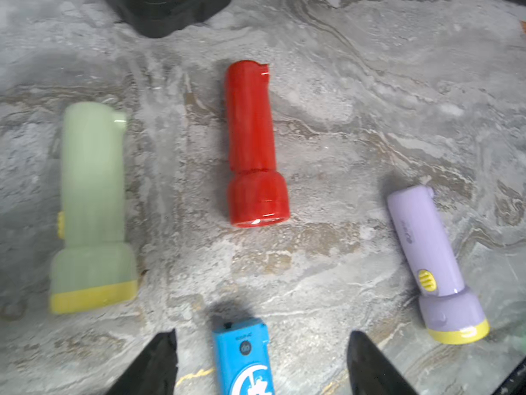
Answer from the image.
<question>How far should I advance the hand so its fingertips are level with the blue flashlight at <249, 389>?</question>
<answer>That'd be 4.5 cm.</answer>
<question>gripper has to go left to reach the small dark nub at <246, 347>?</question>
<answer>Yes.</answer>
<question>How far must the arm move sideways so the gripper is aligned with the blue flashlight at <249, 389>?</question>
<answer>0.8 cm left, roughly.</answer>
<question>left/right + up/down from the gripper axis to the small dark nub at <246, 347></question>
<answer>Shift 1.0 cm left and 8.4 cm down.</answer>
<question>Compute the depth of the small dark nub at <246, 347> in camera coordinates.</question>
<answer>Maybe 18.7 cm.</answer>
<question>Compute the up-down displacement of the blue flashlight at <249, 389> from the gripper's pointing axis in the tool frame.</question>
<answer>Nudge it 10.0 cm down.</answer>
